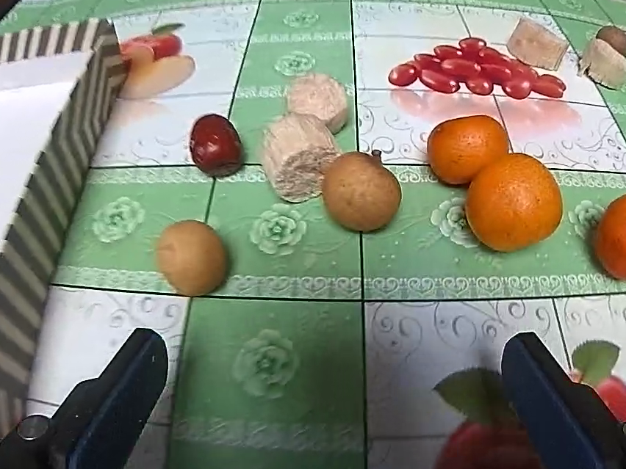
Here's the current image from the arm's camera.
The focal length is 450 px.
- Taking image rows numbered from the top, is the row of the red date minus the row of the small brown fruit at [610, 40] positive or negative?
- positive
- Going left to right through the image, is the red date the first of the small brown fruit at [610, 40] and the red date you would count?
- yes
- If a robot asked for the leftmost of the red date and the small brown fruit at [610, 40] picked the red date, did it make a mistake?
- no
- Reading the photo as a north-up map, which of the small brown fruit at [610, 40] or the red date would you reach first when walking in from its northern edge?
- the small brown fruit
